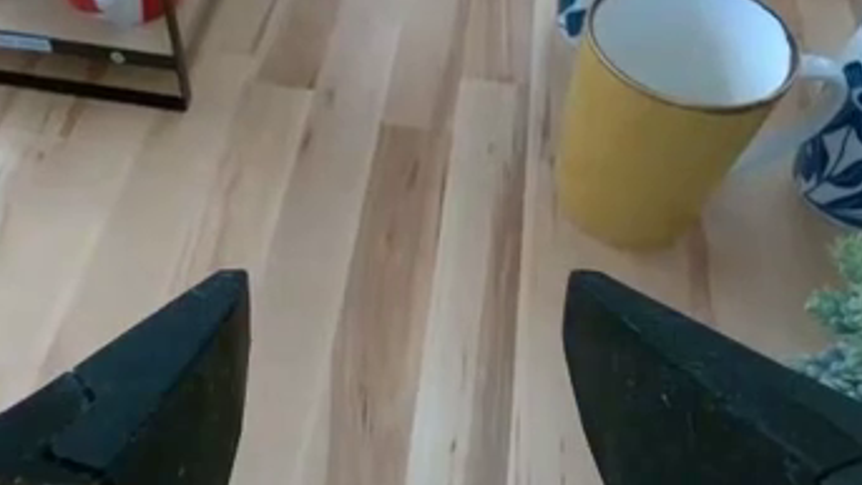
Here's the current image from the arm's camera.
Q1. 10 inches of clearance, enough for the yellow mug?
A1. yes

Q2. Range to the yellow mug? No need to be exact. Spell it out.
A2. sixteen inches

